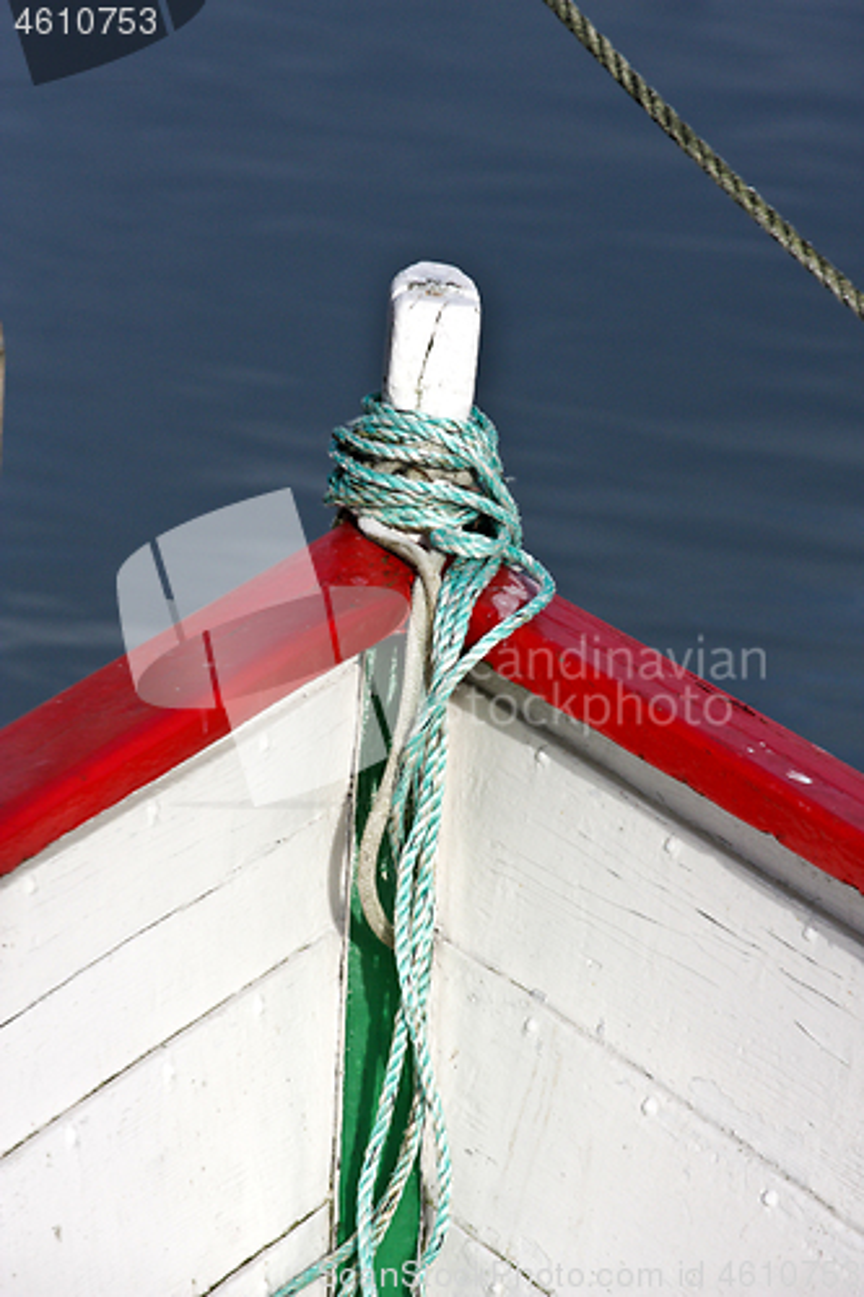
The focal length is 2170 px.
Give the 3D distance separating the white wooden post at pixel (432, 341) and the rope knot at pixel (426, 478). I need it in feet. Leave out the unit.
0.4
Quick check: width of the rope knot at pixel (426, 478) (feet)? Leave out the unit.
0.4
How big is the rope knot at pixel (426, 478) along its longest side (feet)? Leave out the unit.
0.6
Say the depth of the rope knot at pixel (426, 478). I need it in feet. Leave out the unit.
6.1
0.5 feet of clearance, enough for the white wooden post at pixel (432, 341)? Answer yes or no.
yes
